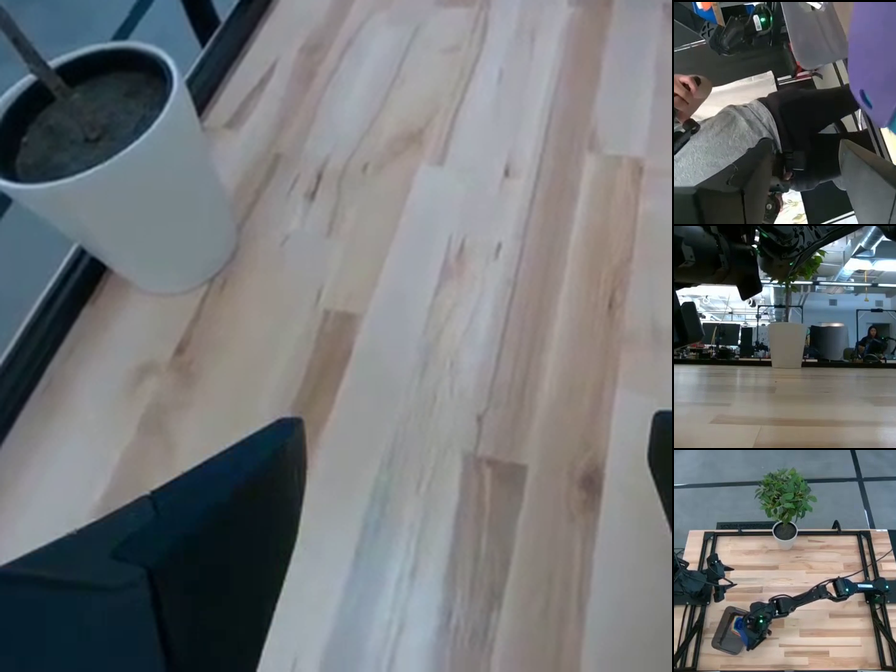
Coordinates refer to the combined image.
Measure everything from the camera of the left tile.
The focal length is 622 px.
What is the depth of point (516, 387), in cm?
39.3
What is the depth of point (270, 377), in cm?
42.3
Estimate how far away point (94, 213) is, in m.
0.392
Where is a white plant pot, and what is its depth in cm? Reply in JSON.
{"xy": [110, 165], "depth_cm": 36.5}
